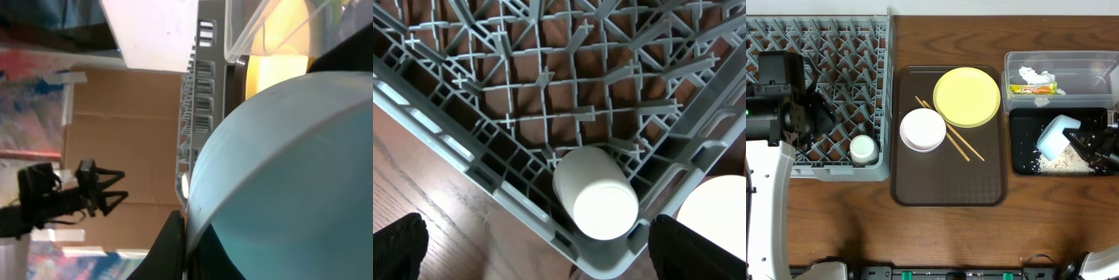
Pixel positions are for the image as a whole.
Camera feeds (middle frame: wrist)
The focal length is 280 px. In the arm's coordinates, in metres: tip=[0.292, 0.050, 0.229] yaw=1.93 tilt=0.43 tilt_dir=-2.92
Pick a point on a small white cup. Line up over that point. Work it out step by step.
Small white cup: pixel (596, 202)
Going straight down, the gripper lands at: (521, 155)
Gap right in the picture ≈ 0.062 m
Gap up in the picture ≈ -0.029 m
Picture right, in the arm's axes = (cos(yaw), sin(yaw)) = (cos(1.93), sin(1.93)) = (-0.352, 0.936)
Picture up, in the arm's axes = (-sin(yaw), cos(yaw)) = (-0.936, -0.352)
Move = gap right * picture right + gap up * picture up = 0.062 * (-0.352, 0.936) + (-0.029) * (-0.936, -0.352) = (0.005, 0.068) m
Goal = tip + move = (0.292, 0.050) + (0.005, 0.068) = (0.297, 0.118) m
Length of the move = sqrt(0.005^2 + 0.068^2) = 0.068 m
Lined up to begin with (within 0.02 m)? 0.068 >= 0.02, so no
